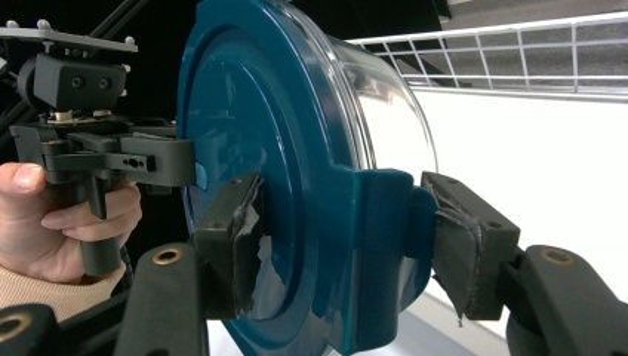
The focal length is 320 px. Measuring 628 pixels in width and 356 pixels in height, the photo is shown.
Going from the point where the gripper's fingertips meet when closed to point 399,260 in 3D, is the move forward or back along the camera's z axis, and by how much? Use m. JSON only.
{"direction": "back", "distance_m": 0.037}

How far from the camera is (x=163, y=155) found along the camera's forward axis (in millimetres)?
169

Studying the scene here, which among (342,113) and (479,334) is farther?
(479,334)

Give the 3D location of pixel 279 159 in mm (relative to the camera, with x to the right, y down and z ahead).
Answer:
(-10, -6, 91)

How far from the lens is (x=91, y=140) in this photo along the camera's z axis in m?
0.18

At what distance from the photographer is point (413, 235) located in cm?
8.2

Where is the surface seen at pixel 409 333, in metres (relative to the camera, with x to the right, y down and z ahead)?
(0.109, 0.173, 0.360)

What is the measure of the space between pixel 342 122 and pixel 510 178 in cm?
36.8

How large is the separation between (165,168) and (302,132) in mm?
115

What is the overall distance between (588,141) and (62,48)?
481 mm

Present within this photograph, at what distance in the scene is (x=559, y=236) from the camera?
316 millimetres

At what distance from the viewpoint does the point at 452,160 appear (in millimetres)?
422

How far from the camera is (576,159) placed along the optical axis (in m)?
0.34

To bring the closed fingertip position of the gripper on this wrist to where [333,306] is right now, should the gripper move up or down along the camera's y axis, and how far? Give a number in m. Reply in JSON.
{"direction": "down", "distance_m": 0.023}

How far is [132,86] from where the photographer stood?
1.01m

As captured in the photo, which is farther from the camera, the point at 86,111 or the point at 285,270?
the point at 86,111

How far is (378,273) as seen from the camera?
0.07 meters

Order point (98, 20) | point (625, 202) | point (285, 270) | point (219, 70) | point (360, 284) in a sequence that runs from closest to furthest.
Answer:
point (360, 284)
point (285, 270)
point (219, 70)
point (625, 202)
point (98, 20)

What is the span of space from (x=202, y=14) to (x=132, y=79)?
102.1cm

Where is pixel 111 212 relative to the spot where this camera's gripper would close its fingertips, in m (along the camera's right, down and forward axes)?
(-0.153, 0.016, 0.117)

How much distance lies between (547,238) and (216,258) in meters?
0.36

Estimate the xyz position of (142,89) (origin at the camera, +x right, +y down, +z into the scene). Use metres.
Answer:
(-0.547, -0.287, 1.030)

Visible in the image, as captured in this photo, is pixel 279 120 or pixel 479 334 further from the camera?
pixel 479 334

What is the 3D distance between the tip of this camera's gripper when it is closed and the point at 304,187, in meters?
0.03

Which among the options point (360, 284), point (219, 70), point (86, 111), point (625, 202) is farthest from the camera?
point (625, 202)

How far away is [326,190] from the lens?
0.08 metres

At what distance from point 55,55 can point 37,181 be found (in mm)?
80
